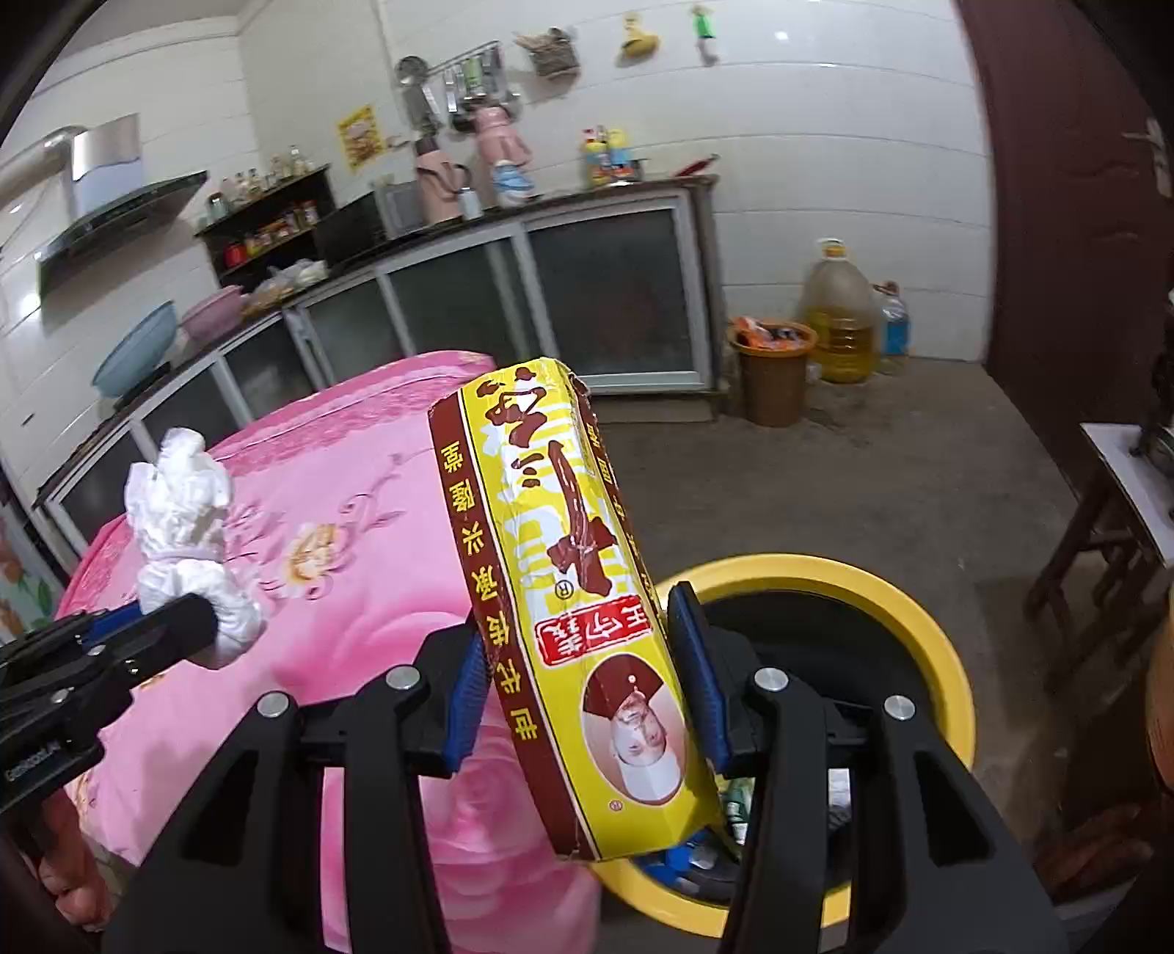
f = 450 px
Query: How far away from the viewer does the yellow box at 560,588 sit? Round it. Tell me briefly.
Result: The estimated depth of the yellow box at 560,588 from the camera is 4 inches.
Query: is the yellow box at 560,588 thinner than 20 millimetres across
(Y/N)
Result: N.
